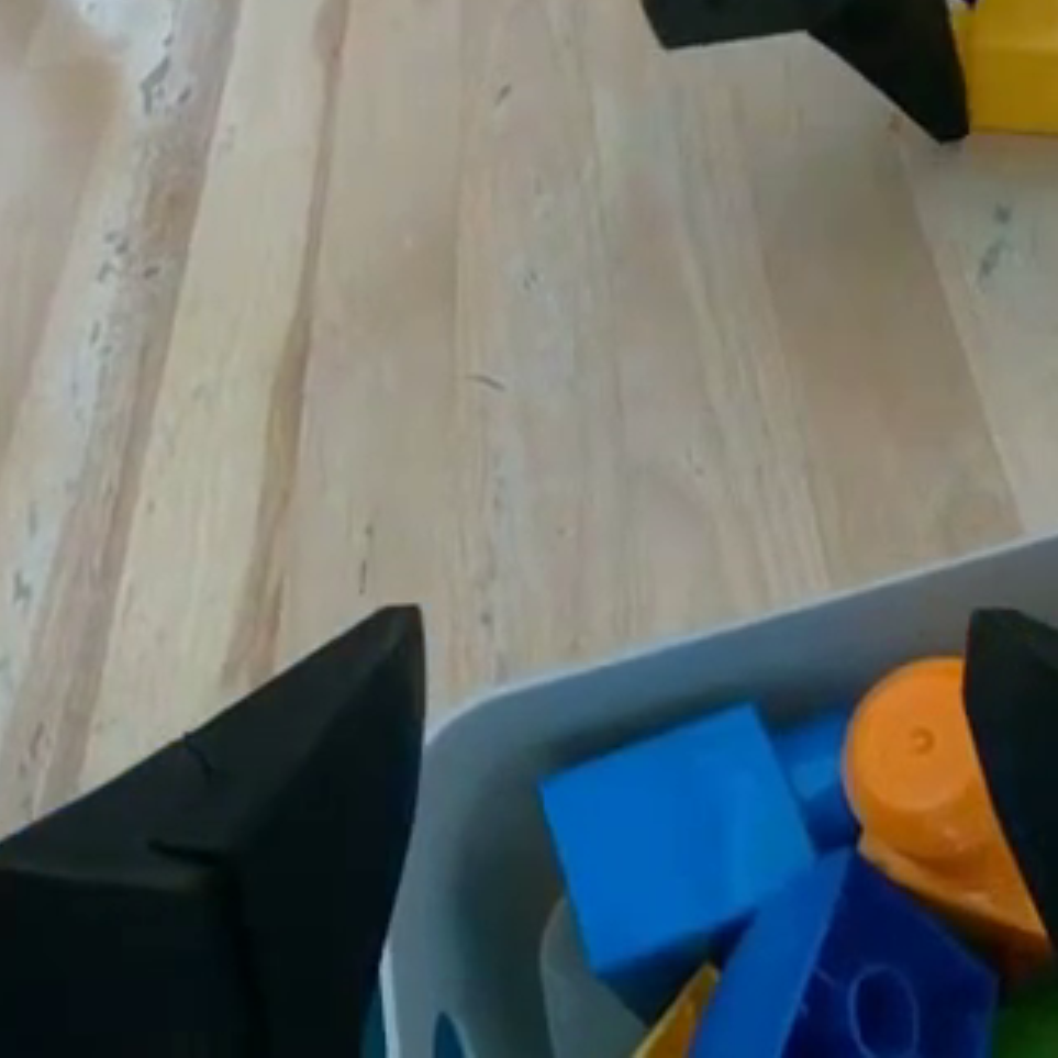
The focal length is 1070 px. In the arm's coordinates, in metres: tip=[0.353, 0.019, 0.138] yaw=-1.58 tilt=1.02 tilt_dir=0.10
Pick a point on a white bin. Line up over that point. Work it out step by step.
White bin: at (631, 700)
Where the gripper would land: (747, 850)
Offset right in the image: about -0.017 m
Offset up in the image: about 0.025 m
Image right, in the arm's axes = (cos(yaw), sin(yaw)) = (cos(-1.58), sin(-1.58)) = (-0.009, -1.000)
Image up, in the arm's axes = (-sin(yaw), cos(yaw)) = (1.000, -0.009)
Move = offset right * image right + offset up * image up = -0.017 * (-0.009, -1.000) + 0.025 * (1.000, -0.009) = (0.025, 0.017) m
New position = tip + move = (0.353, 0.019) + (0.025, 0.017) = (0.378, 0.036) m
Length of the move = sqrt(0.025^2 + 0.017^2) = 0.030 m
Lined up before the move (within 0.02 m)? 0.030 >= 0.02, so no
